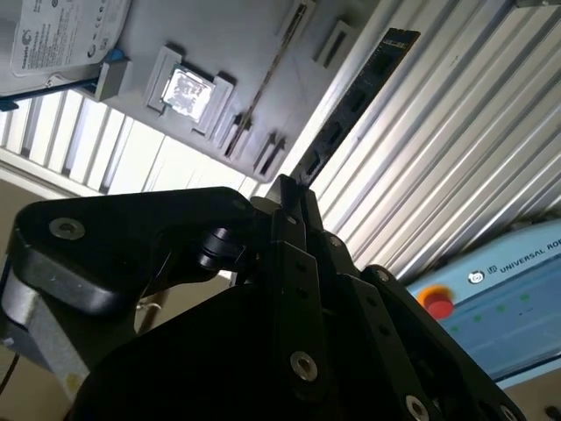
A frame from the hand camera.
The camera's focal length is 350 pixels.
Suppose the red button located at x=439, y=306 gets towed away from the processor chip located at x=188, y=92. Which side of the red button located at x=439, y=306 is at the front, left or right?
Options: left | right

right

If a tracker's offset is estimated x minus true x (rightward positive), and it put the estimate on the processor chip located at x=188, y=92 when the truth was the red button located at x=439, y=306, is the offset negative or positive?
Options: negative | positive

negative

